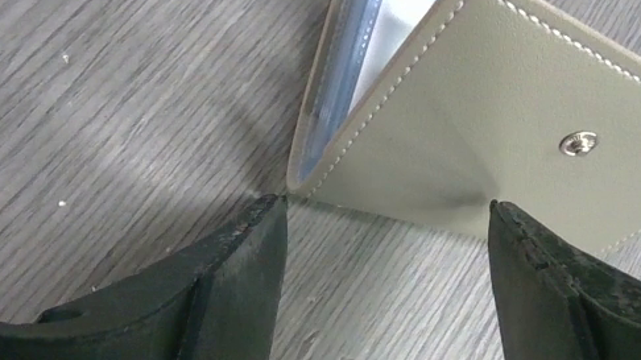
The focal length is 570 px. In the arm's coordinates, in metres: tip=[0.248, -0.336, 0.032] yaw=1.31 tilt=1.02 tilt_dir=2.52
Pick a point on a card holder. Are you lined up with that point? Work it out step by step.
Card holder: pixel (509, 111)
Spot straight below the gripper: (377, 209)
Offset right in the picture: about 0.012 m
Offset up in the picture: about 0.024 m
Picture right, in the arm's axes = (cos(yaw), sin(yaw)) = (cos(1.31), sin(1.31)) = (0.258, 0.966)
Picture up, in the arm's axes = (-sin(yaw), cos(yaw)) = (-0.966, 0.258)
Move = offset right * picture right + offset up * picture up = 0.012 * (0.258, 0.966) + 0.024 * (-0.966, 0.258) = (-0.020, 0.018) m
Target = tip + move = (0.248, -0.336) + (-0.020, 0.018) = (0.228, -0.318) m
Length of the move = sqrt((-0.020)^2 + 0.018^2) = 0.027 m
Lined up (within 0.02 m)? 0.027 >= 0.02, so no
